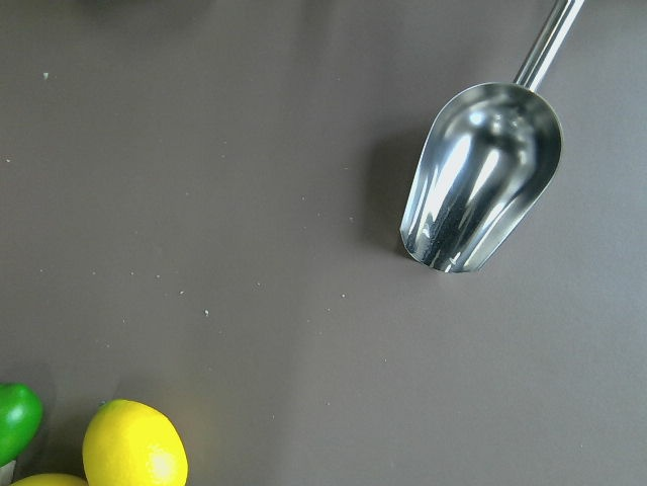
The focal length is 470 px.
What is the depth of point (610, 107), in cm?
38.1
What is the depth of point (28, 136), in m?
0.408
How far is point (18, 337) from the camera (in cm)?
39.2
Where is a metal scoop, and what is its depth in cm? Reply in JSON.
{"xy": [492, 146], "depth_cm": 36.0}
